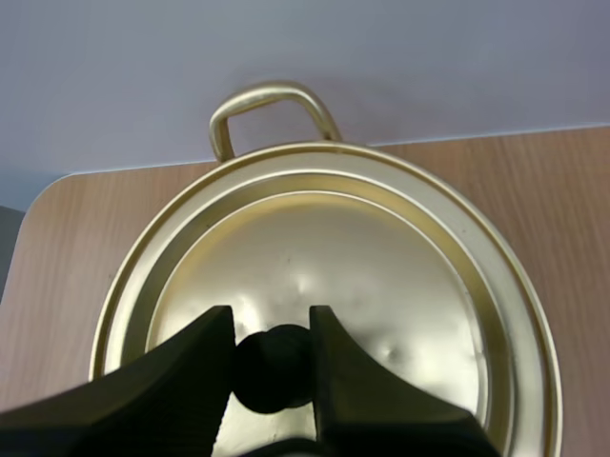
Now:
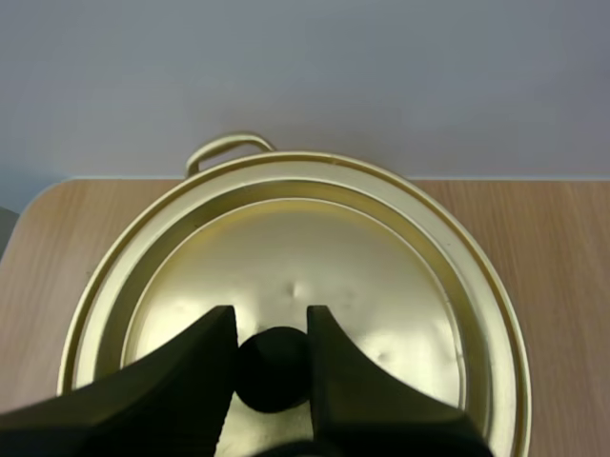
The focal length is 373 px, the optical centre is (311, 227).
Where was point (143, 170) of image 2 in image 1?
[140, 158]
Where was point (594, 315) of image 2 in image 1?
out of view
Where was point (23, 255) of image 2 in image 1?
[30, 261]
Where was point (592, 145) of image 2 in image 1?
out of view
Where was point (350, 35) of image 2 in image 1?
out of view
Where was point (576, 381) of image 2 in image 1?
out of view
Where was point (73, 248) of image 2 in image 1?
[79, 249]
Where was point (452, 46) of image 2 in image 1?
out of view
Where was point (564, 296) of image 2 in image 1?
out of view
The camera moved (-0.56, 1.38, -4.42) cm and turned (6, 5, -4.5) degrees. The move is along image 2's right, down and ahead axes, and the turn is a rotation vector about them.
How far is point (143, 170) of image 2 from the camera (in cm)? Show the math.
Same point in image 1: (140, 158)
Lens distortion: small
Corrected for the turn = (140, 158) rotated by (-6, -5, 4.5) degrees = (107, 181)
Shift in x = 107 − 143 = -36 px
Pixels from centre = 107 − 311 = -204 px
Depth = (focal length × move right − pixels from centre × move ahead) / shift = (373 × (-0.56) − (-204) × (-4.42)) / (-36) = (-208.88 − 901.68) / (-36) = -1110.56 / (-36) = 30.8 cm
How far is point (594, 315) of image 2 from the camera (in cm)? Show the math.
Same point in image 1: out of view, so can't triangulate
Depth by eye ≈ 22.1 cm
